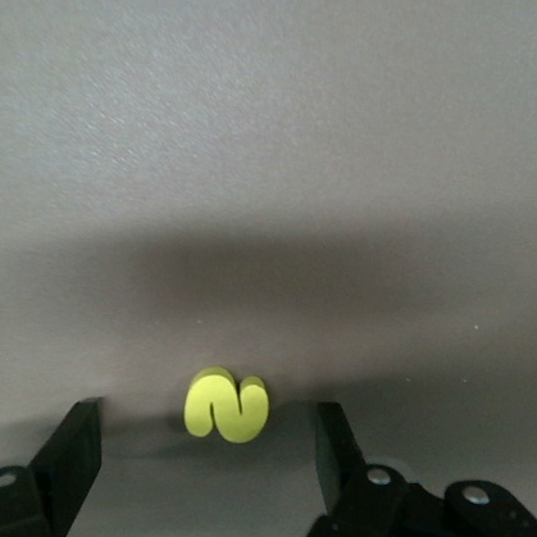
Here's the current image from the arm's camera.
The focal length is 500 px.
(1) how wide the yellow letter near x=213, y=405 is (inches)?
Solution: 0.7 in
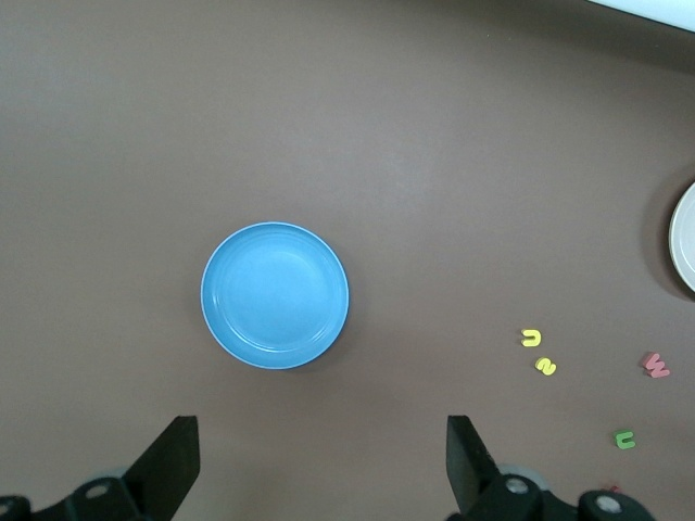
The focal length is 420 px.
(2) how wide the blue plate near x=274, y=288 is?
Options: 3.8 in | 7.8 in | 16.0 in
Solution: 7.8 in
